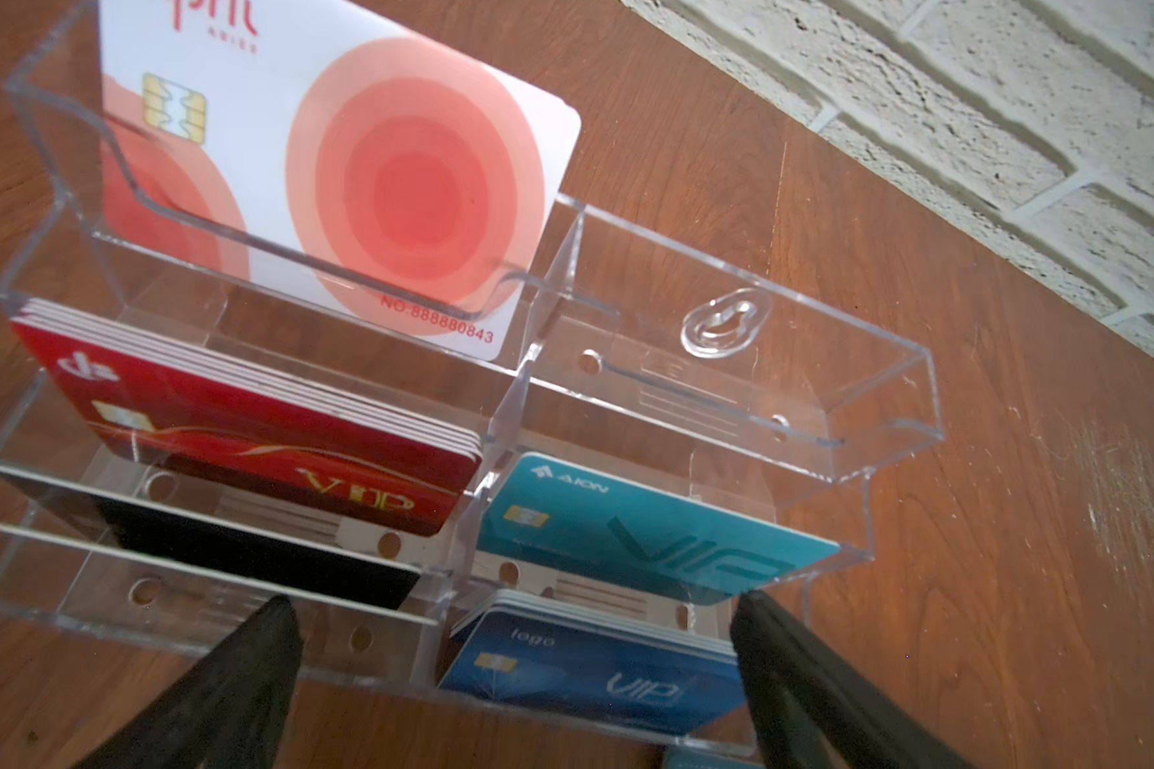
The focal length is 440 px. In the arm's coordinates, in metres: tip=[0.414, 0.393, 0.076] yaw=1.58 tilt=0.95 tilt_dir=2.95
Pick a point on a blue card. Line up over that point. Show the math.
Blue card: pixel (592, 672)
Going straight down, the gripper lands at: (496, 617)
Error right in the picture ≈ 0.033 m
Error up in the picture ≈ -0.014 m
Picture right, in the arm's axes = (cos(yaw), sin(yaw)) = (cos(1.58), sin(1.58)) = (-0.009, 1.000)
Picture up, in the arm's axes = (-sin(yaw), cos(yaw)) = (-1.000, -0.009)
Move = error right · picture right + error up · picture up = 0.033 · (-0.009, 1.000) + (-0.014) · (-1.000, -0.009) = (0.014, 0.033) m
New position = tip + move = (0.414, 0.393) + (0.014, 0.033) = (0.428, 0.426) m
Distance to move = √(0.014² + 0.033²) = 0.036 m
Lined up before moving (within 0.02 m)? 0.036 ≥ 0.02, so no
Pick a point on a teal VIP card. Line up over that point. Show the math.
Teal VIP card: pixel (570, 518)
Going straight down, the gripper lands at: (496, 617)
Error right in the picture ≈ 0.018 m
Error up in the picture ≈ 0.021 m
Picture right, in the arm's axes = (cos(yaw), sin(yaw)) = (cos(1.58), sin(1.58)) = (-0.009, 1.000)
Picture up, in the arm's axes = (-sin(yaw), cos(yaw)) = (-1.000, -0.009)
Move = error right · picture right + error up · picture up = 0.018 · (-0.009, 1.000) + 0.021 · (-1.000, -0.009) = (-0.021, 0.018) m
New position = tip + move = (0.414, 0.393) + (-0.021, 0.018) = (0.393, 0.411) m
Distance to move = √((-0.021)² + 0.018²) = 0.028 m
Lined up before moving (within 0.02 m)? 0.028 ≥ 0.02, so no
